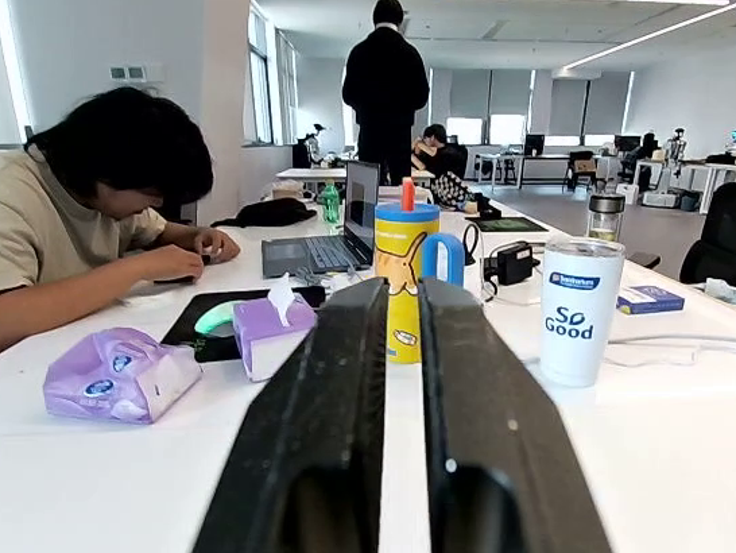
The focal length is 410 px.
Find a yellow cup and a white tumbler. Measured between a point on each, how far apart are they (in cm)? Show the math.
Yellow cup: at (402, 252), depth ~ 50.2 cm
White tumbler: at (581, 313), depth ~ 46.4 cm
Gap across the image ~ 21.5 cm
Depth gap = 50.2 - 46.4 = 3.8 cm
Straight-line distance = sqrt(gap across the image**2 + depth gap**2) = sqrt(21.5**2 + 3.8**2) = 21.8 cm
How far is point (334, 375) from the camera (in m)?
0.061
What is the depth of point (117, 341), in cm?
44.3
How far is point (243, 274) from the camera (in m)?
0.885
